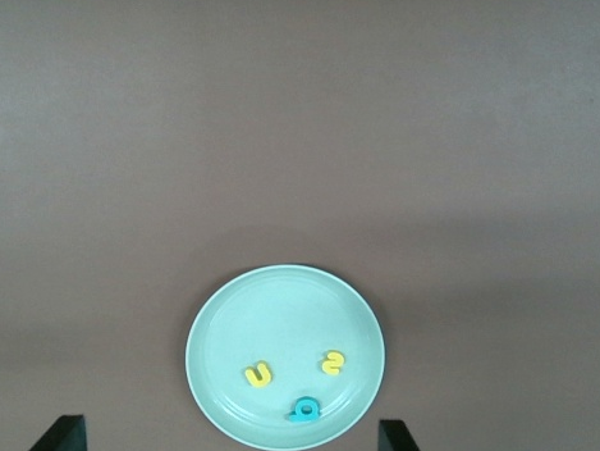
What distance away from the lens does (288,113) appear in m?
0.474

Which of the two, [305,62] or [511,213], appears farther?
[511,213]

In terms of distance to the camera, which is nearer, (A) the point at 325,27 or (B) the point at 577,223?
(A) the point at 325,27

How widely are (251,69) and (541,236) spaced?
33.1 centimetres

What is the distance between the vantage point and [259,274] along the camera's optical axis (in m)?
0.479

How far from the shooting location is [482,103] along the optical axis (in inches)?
19.19

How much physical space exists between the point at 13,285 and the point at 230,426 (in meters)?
0.263

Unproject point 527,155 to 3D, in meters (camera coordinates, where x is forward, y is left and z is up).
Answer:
(0.498, -0.221, 0.067)

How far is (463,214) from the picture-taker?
50.1cm

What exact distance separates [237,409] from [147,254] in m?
0.185

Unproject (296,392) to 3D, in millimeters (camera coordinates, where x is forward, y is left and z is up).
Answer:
(511, 4, -175)

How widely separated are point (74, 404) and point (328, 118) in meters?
0.392

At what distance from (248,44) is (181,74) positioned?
0.069m

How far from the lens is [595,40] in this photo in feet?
1.600

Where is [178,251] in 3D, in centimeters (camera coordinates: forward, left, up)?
(48.4, 12.1, -2.6)

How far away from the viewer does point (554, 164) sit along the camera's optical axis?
1.644ft

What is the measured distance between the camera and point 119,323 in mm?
490

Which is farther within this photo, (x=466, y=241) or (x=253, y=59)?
(x=466, y=241)

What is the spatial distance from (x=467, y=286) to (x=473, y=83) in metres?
0.198

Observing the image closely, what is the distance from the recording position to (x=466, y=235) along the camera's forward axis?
1.655ft

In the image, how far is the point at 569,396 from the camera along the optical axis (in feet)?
1.764
